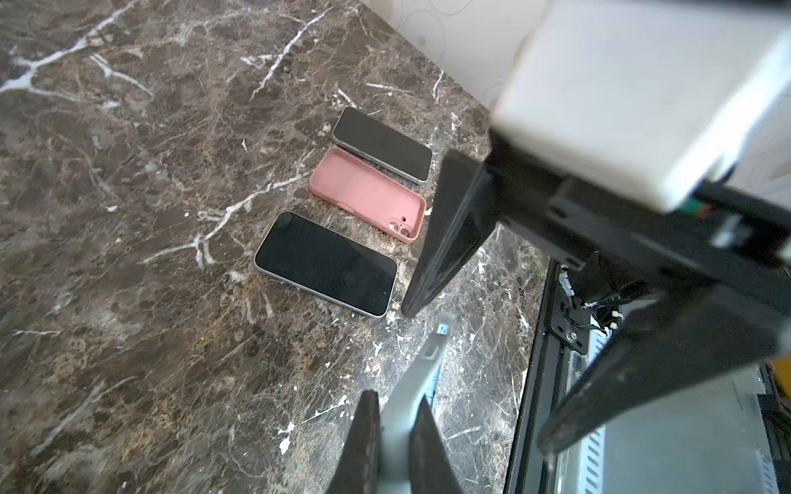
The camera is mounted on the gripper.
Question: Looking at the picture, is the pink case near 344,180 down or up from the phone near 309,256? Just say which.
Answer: up

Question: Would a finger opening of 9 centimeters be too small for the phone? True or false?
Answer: False.

